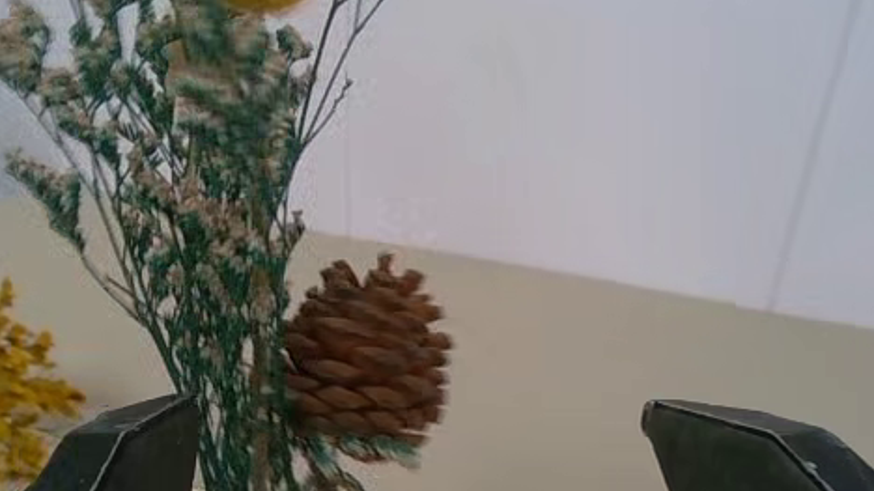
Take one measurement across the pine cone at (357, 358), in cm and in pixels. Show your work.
Physical size: about 3.5 cm
Endpoints: (288, 358), (447, 358)
Size in the image = 447 - 288 = 159 px
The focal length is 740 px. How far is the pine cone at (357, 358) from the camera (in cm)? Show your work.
Distance = focal length * physical size / size in the image = 740 * 3.5 / 159 = 16.3 cm
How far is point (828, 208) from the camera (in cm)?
53.2
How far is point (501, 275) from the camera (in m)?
0.712
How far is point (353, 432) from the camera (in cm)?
15.8
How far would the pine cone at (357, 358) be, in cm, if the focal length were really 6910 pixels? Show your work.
Distance = focal length * physical size / size in the image = 6910 * 3.5 / 159 = 152.1 cm
